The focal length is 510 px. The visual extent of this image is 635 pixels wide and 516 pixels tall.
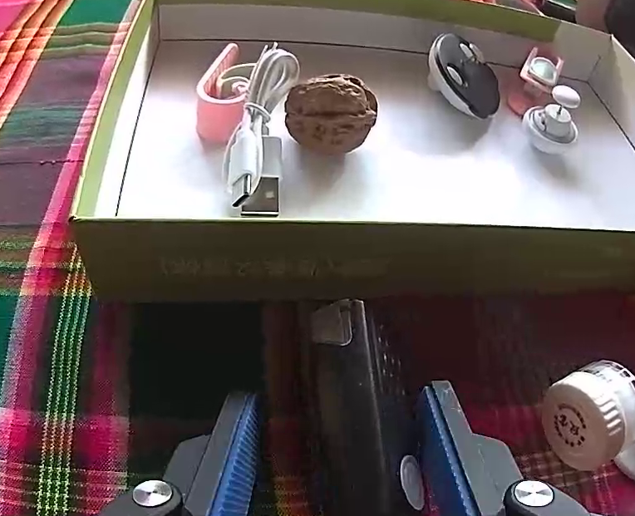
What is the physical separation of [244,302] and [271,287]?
0.011m

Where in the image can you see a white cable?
[255, 117]

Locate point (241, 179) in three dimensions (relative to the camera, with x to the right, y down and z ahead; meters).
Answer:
(-0.023, -0.023, 0.150)

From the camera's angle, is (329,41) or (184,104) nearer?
(184,104)

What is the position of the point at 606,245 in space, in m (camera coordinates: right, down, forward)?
(0.089, -0.004, 0.140)

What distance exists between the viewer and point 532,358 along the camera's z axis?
148mm

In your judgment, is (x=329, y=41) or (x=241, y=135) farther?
(x=329, y=41)

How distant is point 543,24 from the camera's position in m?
0.230

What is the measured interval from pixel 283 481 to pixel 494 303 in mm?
87

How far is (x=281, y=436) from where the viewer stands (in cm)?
12.5

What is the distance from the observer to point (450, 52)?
0.676 feet

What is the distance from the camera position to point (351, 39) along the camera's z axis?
0.233 m

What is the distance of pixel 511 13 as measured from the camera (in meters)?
0.226

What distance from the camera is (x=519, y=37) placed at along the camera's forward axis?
0.237 m

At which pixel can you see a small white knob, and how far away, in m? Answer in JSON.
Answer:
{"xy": [551, 125], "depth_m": 0.197}

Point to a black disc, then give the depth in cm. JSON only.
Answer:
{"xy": [464, 90], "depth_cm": 20.0}

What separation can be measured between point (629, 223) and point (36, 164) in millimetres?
243

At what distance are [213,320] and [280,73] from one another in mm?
90

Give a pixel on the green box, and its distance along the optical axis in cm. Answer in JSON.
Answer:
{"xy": [405, 259], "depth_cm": 13.3}

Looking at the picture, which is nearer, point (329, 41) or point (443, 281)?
point (443, 281)

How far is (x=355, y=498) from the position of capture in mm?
103
